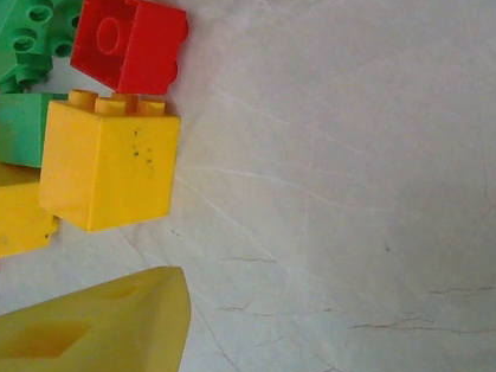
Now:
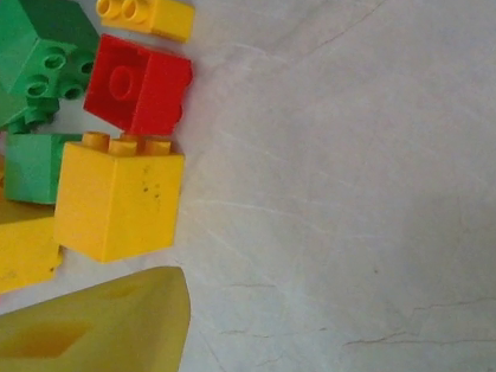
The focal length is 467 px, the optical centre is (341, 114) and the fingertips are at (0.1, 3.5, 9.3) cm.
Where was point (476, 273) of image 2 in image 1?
out of view
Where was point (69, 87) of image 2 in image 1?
[59, 42]
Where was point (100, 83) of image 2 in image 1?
[86, 36]
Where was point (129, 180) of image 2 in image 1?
[117, 143]
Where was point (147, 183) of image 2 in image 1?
[138, 146]
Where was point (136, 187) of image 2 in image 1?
[126, 151]
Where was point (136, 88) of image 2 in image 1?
[124, 41]
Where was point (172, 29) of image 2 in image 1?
out of view
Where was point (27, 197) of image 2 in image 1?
[18, 160]
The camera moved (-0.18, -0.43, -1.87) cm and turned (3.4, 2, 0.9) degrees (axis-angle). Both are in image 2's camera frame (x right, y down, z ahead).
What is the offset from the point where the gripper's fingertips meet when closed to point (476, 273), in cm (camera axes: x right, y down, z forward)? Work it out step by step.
Same point in image 1: out of view, so can't triangulate
Depth ≈ 13.1 cm
Right of the camera = (x - centre x) * depth / focal length = (476 - 341) * 13.1 / 467 = 3.8 cm
Down from the camera = (y - centre y) * depth / focal length = (273 - 114) * 13.1 / 467 = 4.5 cm
Offset = (right, down, depth) - fingertips = (3.8, 4.5, 13.1) - (0.1, 3.5, 9.3) = (3.7, 1.0, 3.8) cm
Would the fingertips close on that exact spot? no
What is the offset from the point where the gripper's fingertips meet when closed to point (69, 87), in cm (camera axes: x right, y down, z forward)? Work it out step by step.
Same point in image 1: (59, 42)
Lens distortion: small
Corrected for the turn = (59, 42) rotated by (-3.4, -2, -0.9) degrees = (37, 73)
Parallax in x = 37 - 69 = -32 px
Pixels from centre = 37 - 341 = -304 px
Depth = (focal length * move right - pixels from centre * move ahead) / parallax = (467 * (-0.18) - (-304) * (-1.87)) / (-32) = (-84.06 - 568.48) / (-32) = -652.54 / (-32) = 20.4 cm
Right of the camera = (x - centre x) * depth / focal length = (69 - 341) * 20.4 / 467 = -11.9 cm
Down from the camera = (y - centre y) * depth / focal length = (87 - 114) * 20.4 / 467 = -1.2 cm
Offset = (right, down, depth) - fingertips = (-11.9, -1.2, 20.4) - (0.1, 3.5, 9.3) = (-12.0, -4.7, 11.1) cm
Would the fingertips close on that exact spot? no
